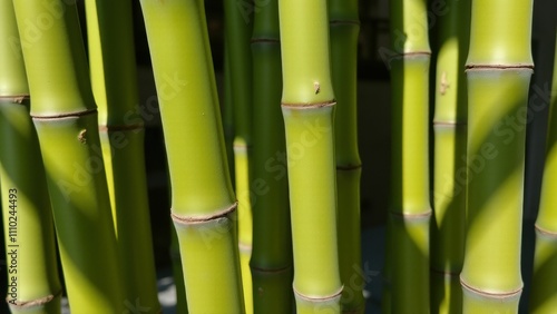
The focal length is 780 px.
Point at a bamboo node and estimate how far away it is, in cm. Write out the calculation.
Position in the image: (203, 217)
Edges: (174, 221), (235, 209)
Apparent span = √((235 - 174)² + (221 - 209)²) = 62 px
True span ≈ 5.2 cm
Depth = focal length × true span / apparent span = 780 × 5.2 / 62 = 65.4 cm
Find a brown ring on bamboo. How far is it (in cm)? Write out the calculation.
Position in the image: (498, 67)
Edges: (466, 67), (533, 66)
Apparent span = √((533 - 466)² + (67 - 66)²) = 67 px
True span ≈ 5.6 cm
Depth = focal length × true span / apparent span = 780 × 5.6 / 67 = 65.2 cm
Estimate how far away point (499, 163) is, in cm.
68.5
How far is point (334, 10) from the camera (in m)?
0.799
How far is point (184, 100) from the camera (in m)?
0.620
